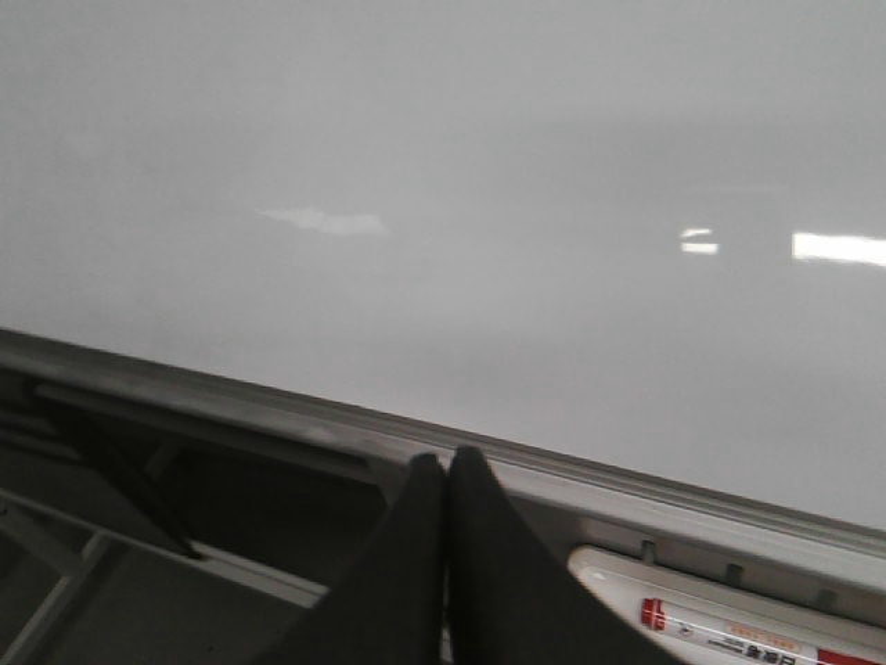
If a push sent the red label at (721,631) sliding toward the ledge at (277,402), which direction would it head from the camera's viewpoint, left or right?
left

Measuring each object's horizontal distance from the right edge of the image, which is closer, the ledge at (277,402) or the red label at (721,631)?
the red label

